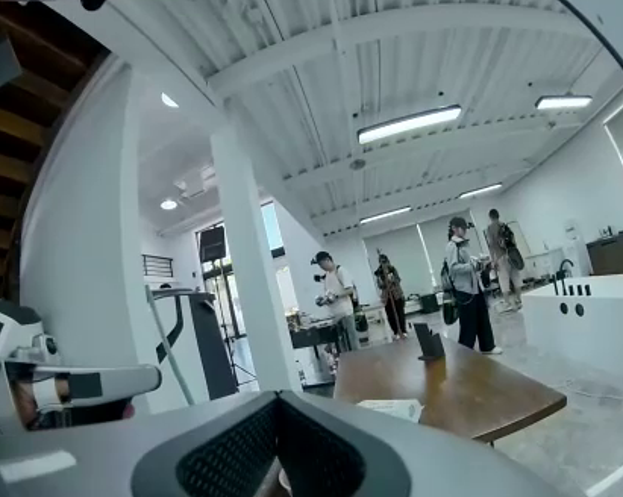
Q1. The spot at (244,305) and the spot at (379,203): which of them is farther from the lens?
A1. the spot at (379,203)

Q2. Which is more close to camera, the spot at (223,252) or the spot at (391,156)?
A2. the spot at (223,252)

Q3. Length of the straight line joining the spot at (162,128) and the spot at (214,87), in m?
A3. 1.02 m

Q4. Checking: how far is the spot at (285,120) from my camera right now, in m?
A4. 2.32 m

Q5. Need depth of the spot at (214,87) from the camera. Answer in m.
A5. 1.47 m

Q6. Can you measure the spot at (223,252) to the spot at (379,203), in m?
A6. 3.83 m

